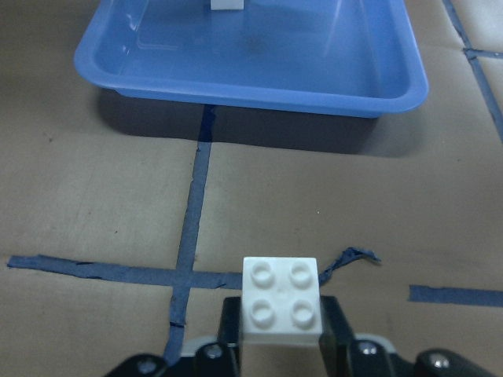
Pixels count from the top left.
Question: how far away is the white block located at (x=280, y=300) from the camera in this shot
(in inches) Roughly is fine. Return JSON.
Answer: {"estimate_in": 6}

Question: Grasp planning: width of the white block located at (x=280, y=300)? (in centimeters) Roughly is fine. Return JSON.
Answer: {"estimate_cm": 3}

